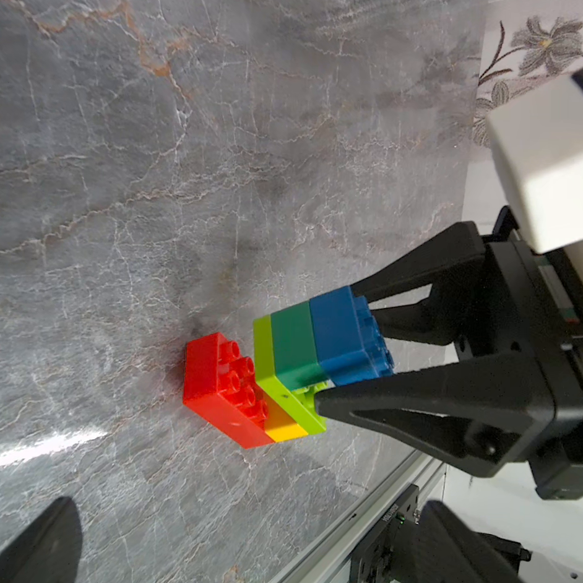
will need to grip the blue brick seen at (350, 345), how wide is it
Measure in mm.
27 millimetres

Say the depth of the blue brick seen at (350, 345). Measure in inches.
6.7 inches

